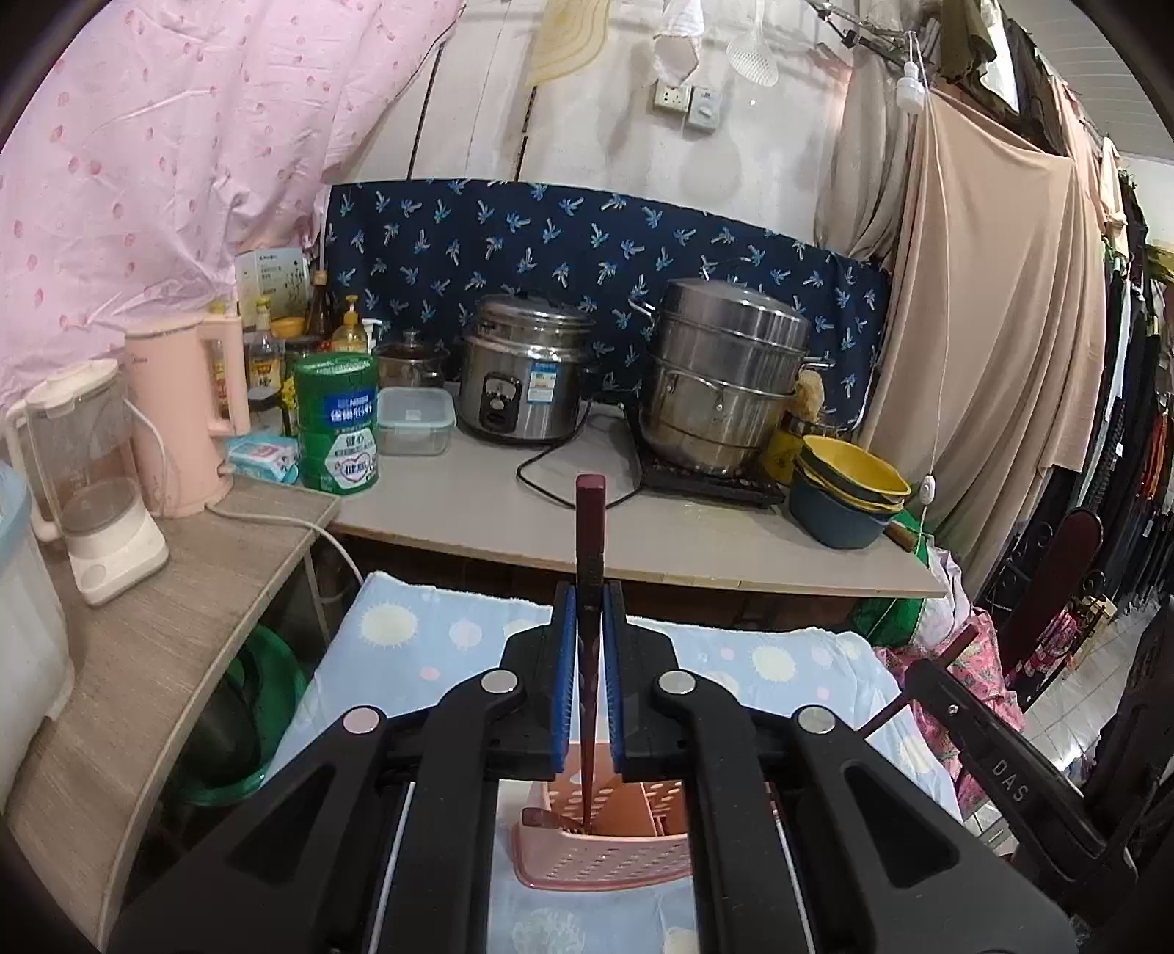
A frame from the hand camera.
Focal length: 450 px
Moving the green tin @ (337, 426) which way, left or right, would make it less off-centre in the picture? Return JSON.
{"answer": "right"}
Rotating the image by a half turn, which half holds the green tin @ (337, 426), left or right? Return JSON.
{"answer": "right"}
